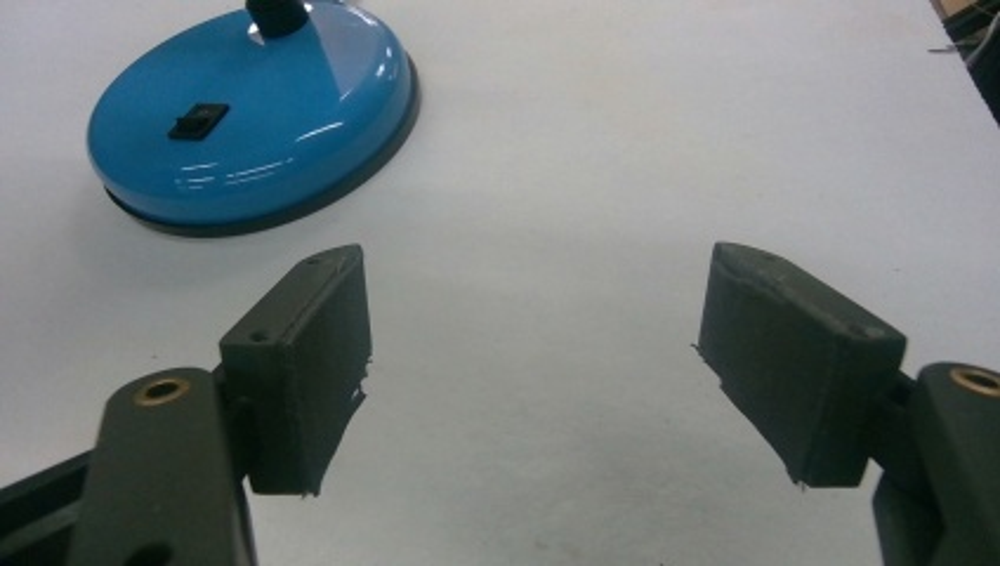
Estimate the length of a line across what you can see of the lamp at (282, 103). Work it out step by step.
True size ≈ 12.9 cm
Endpoints: (108, 190), (399, 45)
Size in the image = √((399 − 108)² + (190 − 45)²) = 325 px
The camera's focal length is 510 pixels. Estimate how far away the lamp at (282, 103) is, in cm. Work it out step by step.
Distance = focal length × true size ÷ size in the image = 510 × 12.9 ÷ 325 = 20.2 cm
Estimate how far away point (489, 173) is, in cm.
20.1
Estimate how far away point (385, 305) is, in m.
0.169
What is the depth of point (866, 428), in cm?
7.2
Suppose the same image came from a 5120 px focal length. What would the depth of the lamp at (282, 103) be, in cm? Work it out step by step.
Distance = focal length × true size ÷ size in the image = 5120 × 12.9 ÷ 325 = 203.2 cm
